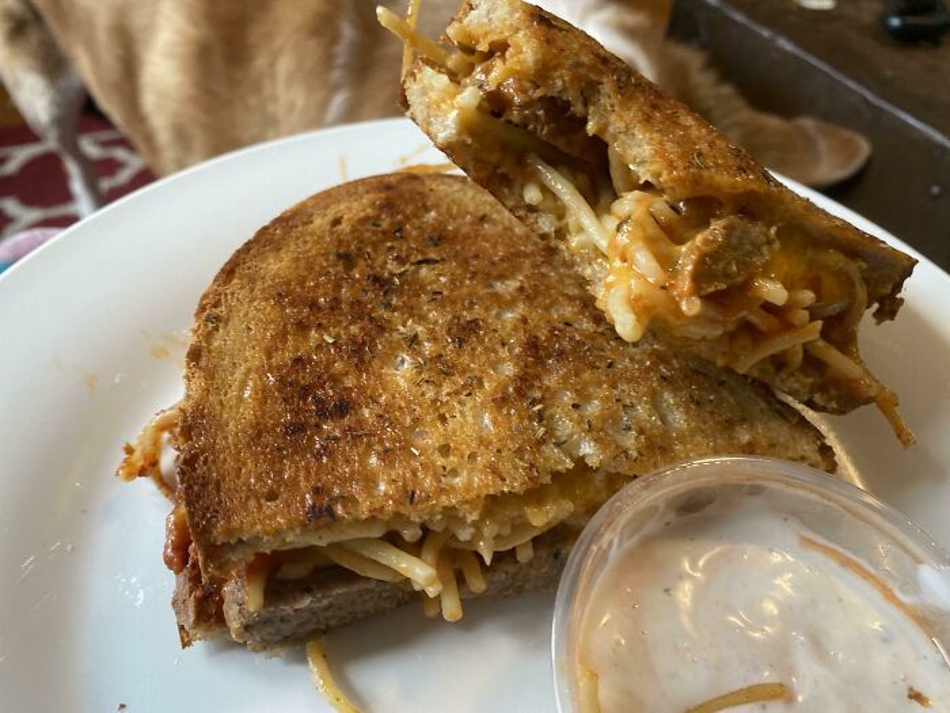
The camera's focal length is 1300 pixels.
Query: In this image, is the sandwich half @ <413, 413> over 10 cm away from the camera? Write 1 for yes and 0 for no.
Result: 1
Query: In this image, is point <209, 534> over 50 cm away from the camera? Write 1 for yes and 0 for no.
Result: 0
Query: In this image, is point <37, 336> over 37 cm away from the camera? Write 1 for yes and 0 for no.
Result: 0
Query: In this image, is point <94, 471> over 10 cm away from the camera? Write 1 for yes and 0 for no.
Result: 1
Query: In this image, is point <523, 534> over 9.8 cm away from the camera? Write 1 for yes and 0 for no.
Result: 1
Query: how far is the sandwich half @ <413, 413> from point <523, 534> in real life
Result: 2.9 cm
